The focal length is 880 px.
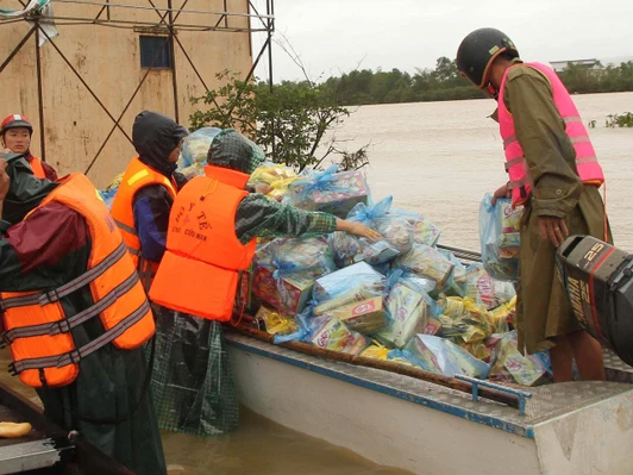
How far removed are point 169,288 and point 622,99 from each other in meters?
58.6

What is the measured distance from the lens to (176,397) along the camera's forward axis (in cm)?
450

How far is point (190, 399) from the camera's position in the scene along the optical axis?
14.8ft

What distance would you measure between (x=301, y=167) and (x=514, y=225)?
7.90 meters

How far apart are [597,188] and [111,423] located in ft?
6.83

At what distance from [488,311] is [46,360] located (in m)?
2.56

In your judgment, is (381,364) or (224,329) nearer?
(381,364)

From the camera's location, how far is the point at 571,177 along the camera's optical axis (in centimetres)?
346

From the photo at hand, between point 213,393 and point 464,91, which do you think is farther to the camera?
point 464,91

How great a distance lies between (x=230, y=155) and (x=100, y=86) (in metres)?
7.69

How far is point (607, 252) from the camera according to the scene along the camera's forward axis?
3.11m

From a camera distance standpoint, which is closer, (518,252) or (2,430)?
(2,430)

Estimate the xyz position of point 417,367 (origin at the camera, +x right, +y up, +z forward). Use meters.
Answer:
(0.44, -0.57, 3.96)

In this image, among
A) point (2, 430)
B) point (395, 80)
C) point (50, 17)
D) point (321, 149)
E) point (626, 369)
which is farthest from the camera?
point (395, 80)

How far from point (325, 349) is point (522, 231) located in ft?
3.64

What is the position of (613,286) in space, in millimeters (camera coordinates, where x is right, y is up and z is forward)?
(994, -162, 3029)

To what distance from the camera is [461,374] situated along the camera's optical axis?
13.5ft

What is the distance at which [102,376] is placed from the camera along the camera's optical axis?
302 centimetres

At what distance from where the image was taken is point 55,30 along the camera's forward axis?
413 inches

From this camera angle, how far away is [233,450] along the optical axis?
4348 millimetres

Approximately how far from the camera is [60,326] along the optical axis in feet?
9.48

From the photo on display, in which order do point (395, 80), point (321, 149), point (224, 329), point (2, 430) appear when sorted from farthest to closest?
point (395, 80) > point (321, 149) > point (224, 329) > point (2, 430)

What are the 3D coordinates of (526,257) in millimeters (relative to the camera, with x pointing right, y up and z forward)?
(849, -80, 3635)
